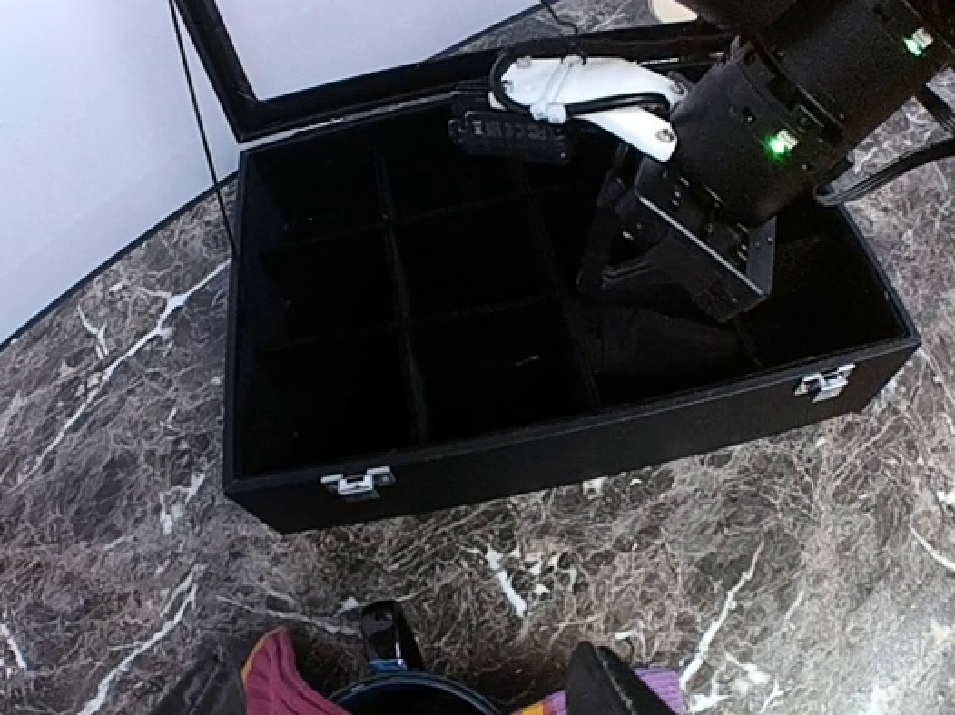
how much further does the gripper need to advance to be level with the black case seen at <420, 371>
23.5 centimeters
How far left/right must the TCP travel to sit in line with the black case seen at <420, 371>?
1.3 centimeters to the right
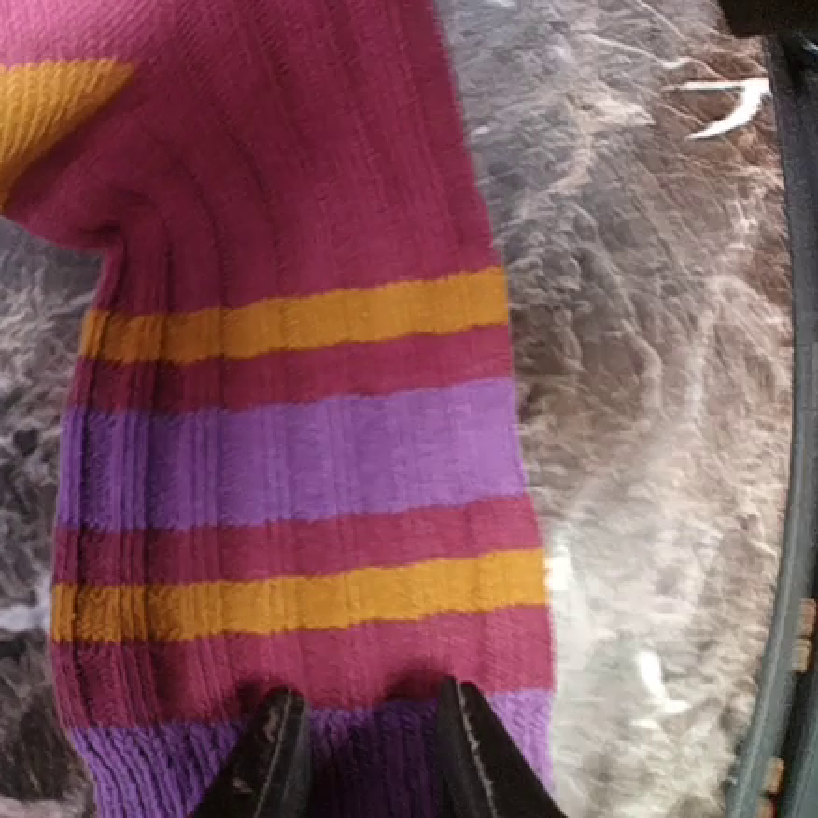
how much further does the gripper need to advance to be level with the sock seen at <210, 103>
3.4 centimeters
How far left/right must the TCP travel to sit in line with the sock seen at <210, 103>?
2.4 centimeters to the left
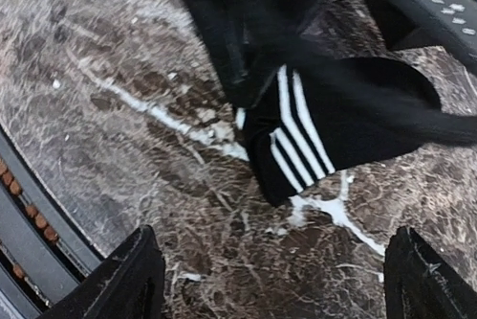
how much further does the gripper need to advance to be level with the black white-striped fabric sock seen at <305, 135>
11.4 centimeters
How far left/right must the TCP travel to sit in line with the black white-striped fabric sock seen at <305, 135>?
1.9 centimeters to the right
